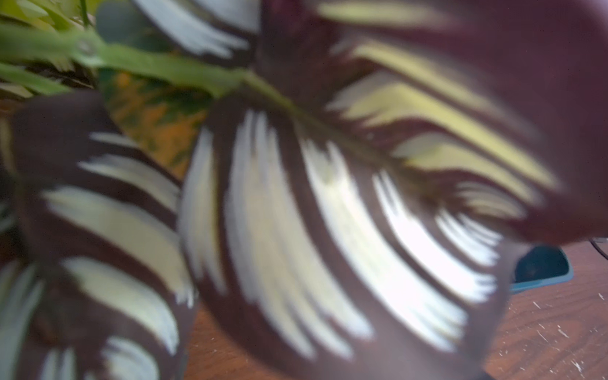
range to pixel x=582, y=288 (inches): 15.0
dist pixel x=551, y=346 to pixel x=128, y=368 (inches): 16.8
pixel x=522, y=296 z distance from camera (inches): 12.9
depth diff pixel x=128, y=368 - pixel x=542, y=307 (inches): -11.1
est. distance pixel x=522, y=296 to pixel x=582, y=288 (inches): 5.8
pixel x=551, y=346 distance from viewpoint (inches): 11.3
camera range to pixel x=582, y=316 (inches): 13.4
